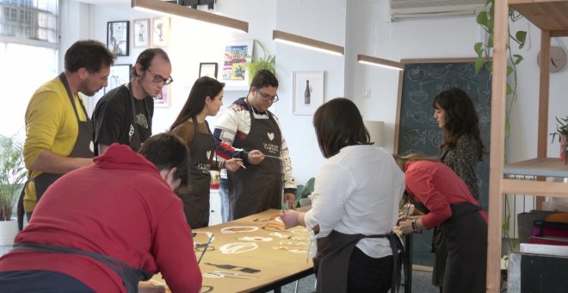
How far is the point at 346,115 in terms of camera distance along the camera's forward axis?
2879 millimetres

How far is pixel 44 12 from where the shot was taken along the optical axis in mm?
9484

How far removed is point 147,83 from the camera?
3654 mm

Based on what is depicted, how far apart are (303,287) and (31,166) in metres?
3.29

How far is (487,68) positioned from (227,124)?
3.50 meters

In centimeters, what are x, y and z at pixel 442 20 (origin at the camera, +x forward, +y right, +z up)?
(744, 177, 141)

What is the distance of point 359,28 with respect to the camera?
26.0 ft

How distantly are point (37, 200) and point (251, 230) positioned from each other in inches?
48.2

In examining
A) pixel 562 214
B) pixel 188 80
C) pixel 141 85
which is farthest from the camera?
pixel 188 80

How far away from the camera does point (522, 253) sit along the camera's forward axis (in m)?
1.95

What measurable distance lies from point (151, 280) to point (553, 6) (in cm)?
181

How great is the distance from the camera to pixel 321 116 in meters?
2.91

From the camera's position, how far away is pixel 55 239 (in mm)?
1923

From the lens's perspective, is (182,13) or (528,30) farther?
(528,30)

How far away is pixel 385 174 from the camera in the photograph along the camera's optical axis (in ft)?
9.38

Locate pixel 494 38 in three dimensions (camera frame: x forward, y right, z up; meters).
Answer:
(1.99, 0.63, 0.32)

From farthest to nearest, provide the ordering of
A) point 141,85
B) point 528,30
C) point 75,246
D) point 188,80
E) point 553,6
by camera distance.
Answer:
point 188,80 → point 528,30 → point 141,85 → point 553,6 → point 75,246

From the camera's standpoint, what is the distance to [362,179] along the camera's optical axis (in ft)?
9.11

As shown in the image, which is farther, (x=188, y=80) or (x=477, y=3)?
(x=188, y=80)

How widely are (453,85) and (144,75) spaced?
178 inches

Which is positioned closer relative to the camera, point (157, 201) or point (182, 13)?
point (157, 201)

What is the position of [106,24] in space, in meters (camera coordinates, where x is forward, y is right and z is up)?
(9.77, -2.60, 1.78)

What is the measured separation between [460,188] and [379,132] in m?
3.73
